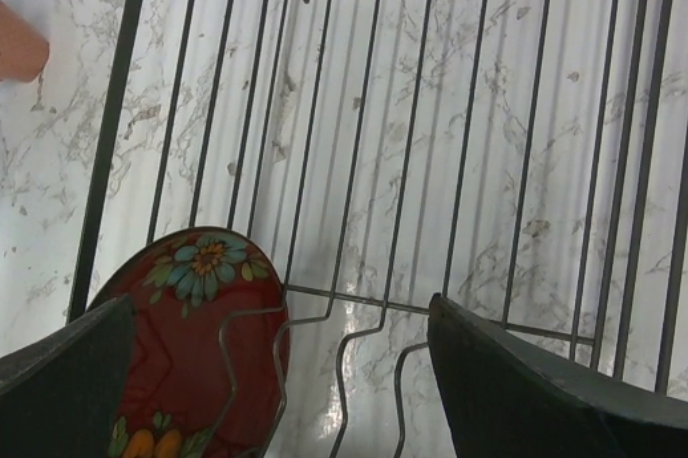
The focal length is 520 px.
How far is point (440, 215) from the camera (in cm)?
29.3
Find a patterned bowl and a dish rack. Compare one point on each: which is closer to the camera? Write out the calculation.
Patterned bowl: pixel (195, 276), depth ≈ 25.3 cm
Dish rack: pixel (355, 92), depth ≈ 32.3 cm
Compare the depths: 25.3 < 32.3
Closer to the camera: patterned bowl
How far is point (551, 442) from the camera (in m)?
0.080
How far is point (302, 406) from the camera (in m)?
0.315
